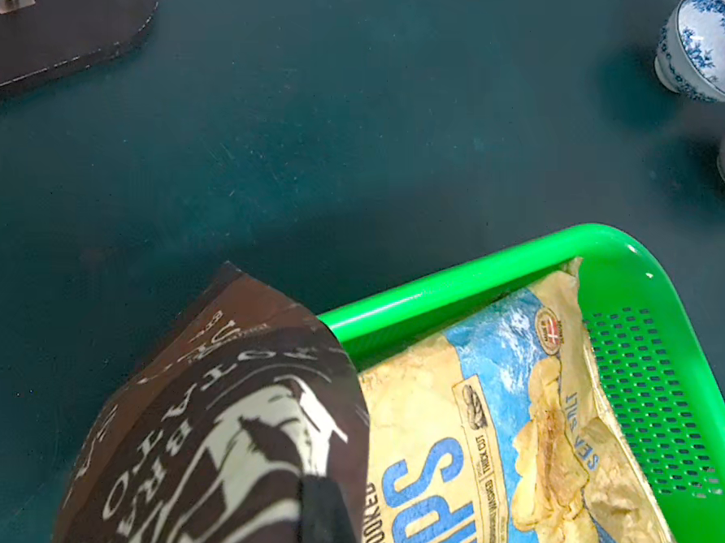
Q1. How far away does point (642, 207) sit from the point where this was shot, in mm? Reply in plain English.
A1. The depth of point (642, 207) is 575mm.

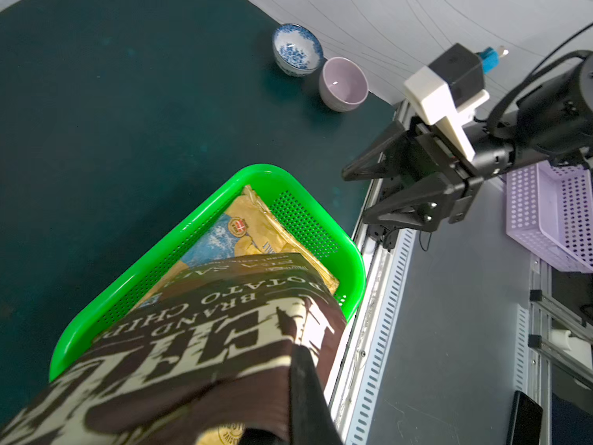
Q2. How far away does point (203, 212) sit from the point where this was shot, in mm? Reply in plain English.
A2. The depth of point (203, 212) is 360mm.

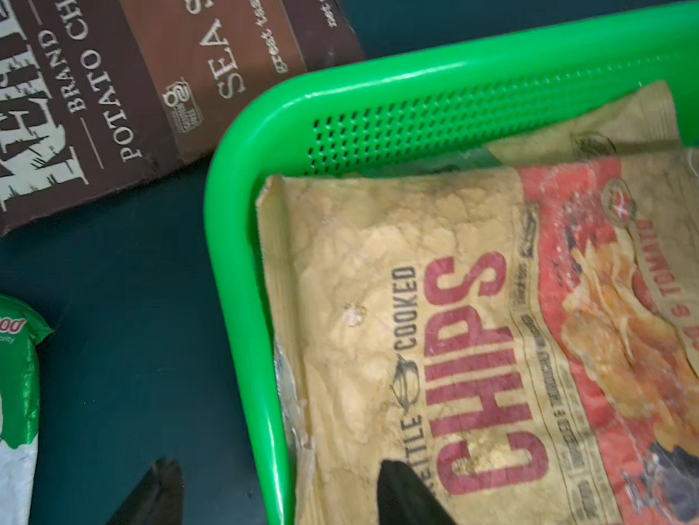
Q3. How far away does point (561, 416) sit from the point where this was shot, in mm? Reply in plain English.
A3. The depth of point (561, 416) is 211mm.

